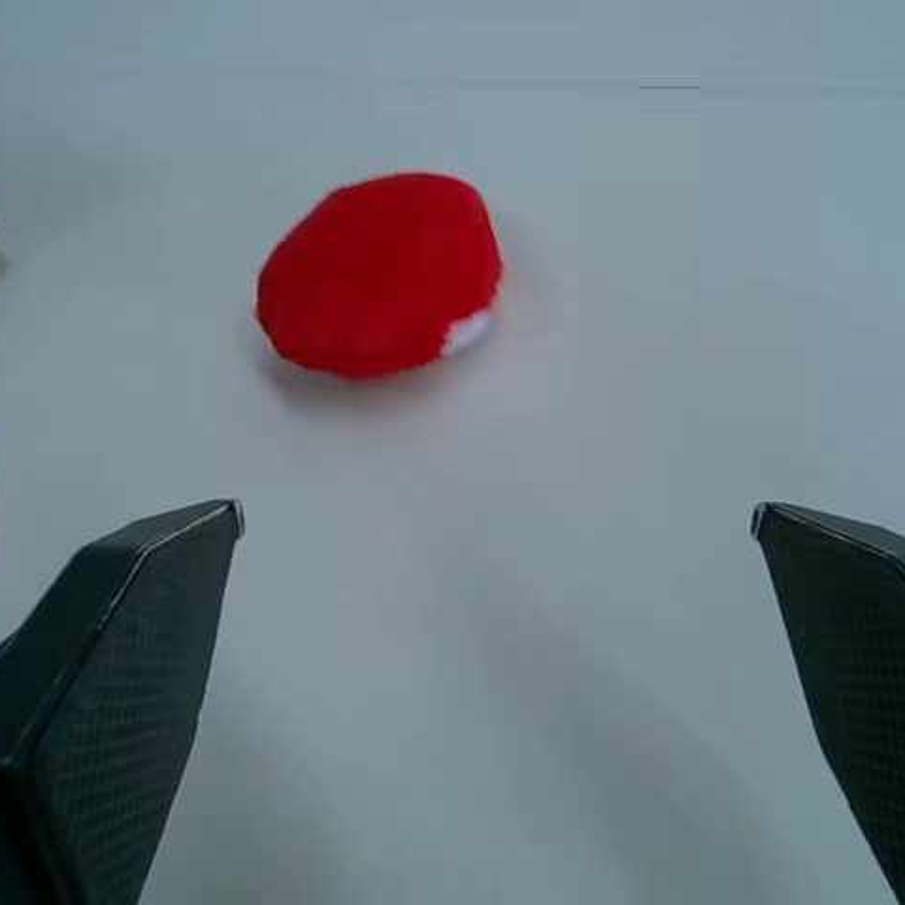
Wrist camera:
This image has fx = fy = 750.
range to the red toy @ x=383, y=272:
18.6 cm
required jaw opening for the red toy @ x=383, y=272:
6.7 cm
